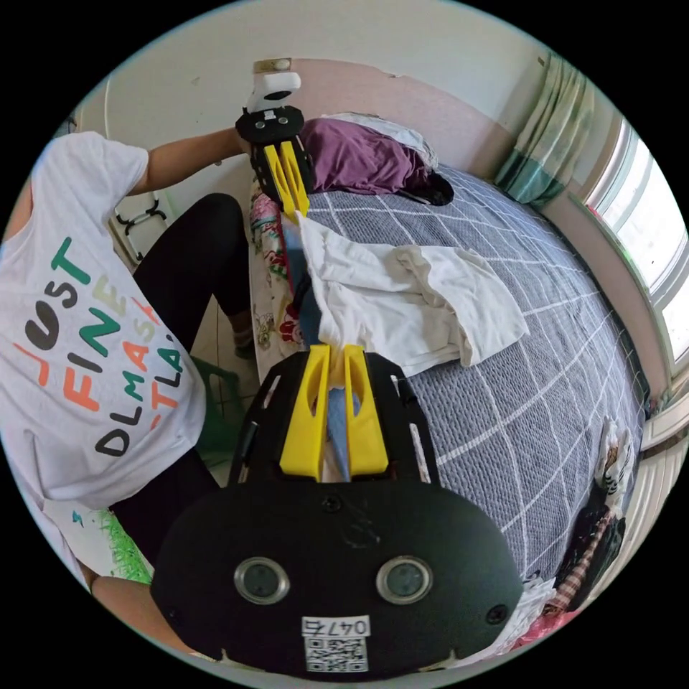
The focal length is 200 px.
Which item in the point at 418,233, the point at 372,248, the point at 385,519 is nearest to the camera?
the point at 385,519

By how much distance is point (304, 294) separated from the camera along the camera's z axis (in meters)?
0.28

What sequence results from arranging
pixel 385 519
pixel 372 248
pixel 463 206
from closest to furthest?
1. pixel 385 519
2. pixel 372 248
3. pixel 463 206

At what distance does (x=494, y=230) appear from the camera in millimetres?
543

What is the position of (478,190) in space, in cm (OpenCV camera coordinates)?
(76.1, -90.7, 78.1)

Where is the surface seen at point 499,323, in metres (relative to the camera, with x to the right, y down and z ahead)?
(0.283, -0.048, 0.306)

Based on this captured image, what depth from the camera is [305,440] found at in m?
0.07

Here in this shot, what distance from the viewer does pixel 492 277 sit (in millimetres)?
356

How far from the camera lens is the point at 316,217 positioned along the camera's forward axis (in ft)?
1.29

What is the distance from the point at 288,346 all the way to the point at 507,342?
384 millimetres

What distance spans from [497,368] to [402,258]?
0.881 ft

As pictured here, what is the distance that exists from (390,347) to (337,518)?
9.53 inches

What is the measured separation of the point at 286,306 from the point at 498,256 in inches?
24.01

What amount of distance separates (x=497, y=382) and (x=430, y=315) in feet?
0.58

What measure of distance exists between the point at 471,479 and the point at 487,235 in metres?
0.69

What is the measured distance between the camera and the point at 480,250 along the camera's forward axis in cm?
45.0

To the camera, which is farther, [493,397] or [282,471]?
[493,397]

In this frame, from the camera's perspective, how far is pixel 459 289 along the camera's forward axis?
0.32 m

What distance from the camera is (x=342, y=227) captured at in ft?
1.27

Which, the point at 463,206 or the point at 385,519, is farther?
the point at 463,206

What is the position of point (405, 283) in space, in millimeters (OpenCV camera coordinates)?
(103, -114, 326)

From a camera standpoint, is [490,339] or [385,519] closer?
[385,519]

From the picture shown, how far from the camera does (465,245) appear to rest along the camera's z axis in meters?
0.44
